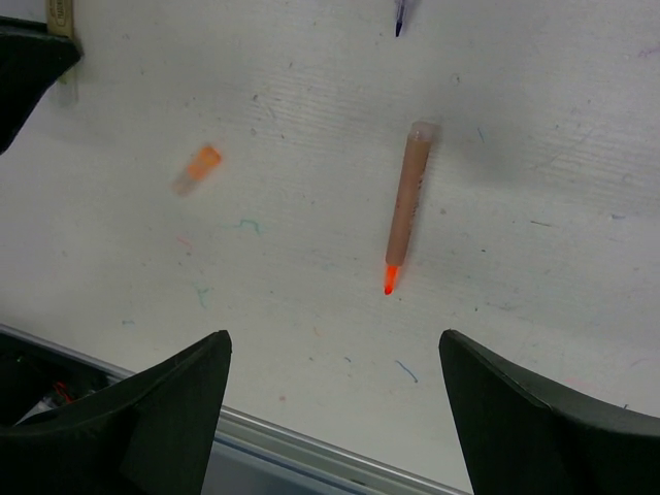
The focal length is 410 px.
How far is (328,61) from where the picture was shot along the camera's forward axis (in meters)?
0.190

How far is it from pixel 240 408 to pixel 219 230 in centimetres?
21.2

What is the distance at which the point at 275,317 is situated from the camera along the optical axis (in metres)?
0.305

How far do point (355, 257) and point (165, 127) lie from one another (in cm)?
13.7

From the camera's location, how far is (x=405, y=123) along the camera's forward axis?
7.67 inches

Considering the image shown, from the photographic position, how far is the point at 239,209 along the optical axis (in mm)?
257

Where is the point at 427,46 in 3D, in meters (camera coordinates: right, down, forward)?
(0.038, -0.089, 0.174)

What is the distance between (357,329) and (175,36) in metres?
0.206

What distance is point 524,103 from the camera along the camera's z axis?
0.572 ft

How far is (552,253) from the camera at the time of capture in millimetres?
209

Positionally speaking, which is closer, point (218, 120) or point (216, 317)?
point (218, 120)

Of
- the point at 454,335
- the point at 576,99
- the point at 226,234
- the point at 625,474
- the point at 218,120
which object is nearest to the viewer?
the point at 625,474

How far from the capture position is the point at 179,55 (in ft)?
0.692

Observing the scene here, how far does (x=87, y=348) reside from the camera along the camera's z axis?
42.8cm

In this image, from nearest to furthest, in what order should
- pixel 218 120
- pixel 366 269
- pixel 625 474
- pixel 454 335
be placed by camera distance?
pixel 625 474, pixel 454 335, pixel 218 120, pixel 366 269

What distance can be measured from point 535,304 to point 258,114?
0.186 meters

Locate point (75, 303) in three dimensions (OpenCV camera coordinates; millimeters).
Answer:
(-252, 48, 385)

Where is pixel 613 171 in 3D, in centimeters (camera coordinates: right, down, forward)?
(12.2, -3.7, 17.8)

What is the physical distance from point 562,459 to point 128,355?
43.0 cm

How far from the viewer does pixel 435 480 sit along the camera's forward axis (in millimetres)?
363

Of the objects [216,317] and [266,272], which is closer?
[266,272]

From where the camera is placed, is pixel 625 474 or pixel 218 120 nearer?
pixel 625 474

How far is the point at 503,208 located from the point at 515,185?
14mm
